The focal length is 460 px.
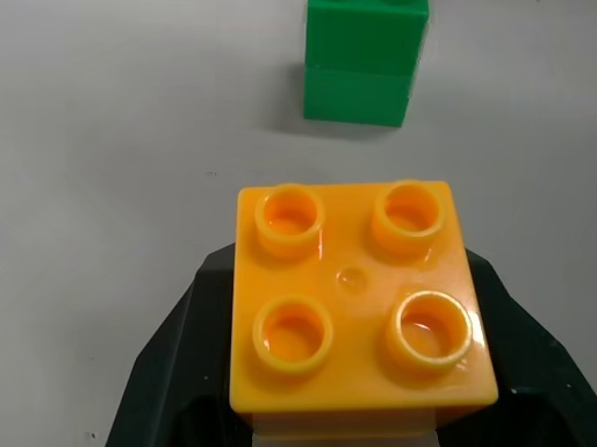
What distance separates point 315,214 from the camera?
69mm

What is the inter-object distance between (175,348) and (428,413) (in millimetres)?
37

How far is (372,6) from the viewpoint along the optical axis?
11.5 cm

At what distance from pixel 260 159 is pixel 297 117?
0.02 meters

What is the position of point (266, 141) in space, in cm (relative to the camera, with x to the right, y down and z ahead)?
(-1.0, -2.6, 14.5)

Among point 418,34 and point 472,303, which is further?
point 418,34

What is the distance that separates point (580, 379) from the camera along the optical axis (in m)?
0.06

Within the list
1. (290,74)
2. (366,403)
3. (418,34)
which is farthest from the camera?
(290,74)

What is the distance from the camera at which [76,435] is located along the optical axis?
0.307 feet

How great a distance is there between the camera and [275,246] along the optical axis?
0.218 ft

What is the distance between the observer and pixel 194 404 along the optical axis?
5.9 cm

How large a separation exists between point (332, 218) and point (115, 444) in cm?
4.3

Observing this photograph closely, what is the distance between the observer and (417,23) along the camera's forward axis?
0.379ft

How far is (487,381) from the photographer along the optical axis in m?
0.06

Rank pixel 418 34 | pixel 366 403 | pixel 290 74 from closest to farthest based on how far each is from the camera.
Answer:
pixel 366 403, pixel 418 34, pixel 290 74

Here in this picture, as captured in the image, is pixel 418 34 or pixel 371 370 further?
pixel 418 34

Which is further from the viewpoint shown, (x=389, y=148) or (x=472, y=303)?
(x=389, y=148)

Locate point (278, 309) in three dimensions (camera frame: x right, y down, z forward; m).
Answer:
(-0.003, 0.012, 0.062)

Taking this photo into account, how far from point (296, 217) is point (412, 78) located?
3.06 inches

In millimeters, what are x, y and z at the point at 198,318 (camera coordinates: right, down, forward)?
(-16, 15, 72)

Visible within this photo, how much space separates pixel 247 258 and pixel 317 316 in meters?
0.01

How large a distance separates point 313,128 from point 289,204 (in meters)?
0.08

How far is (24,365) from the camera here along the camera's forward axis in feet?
0.34
